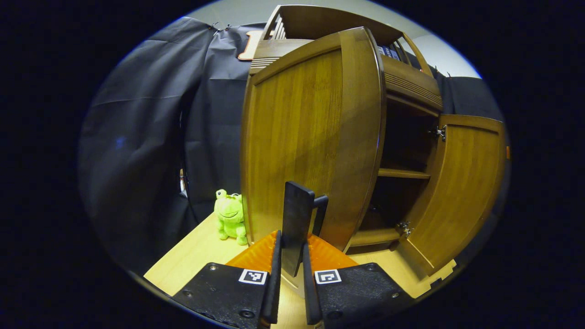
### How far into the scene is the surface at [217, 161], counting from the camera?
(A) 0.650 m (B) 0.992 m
A

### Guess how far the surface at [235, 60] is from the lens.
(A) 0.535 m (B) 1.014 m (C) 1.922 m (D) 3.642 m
A

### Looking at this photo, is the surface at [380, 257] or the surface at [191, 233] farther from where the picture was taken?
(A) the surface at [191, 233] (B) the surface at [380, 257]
A

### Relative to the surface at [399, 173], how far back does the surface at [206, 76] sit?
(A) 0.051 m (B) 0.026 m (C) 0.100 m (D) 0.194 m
D

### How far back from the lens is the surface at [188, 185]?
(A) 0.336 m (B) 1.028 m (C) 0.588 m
C

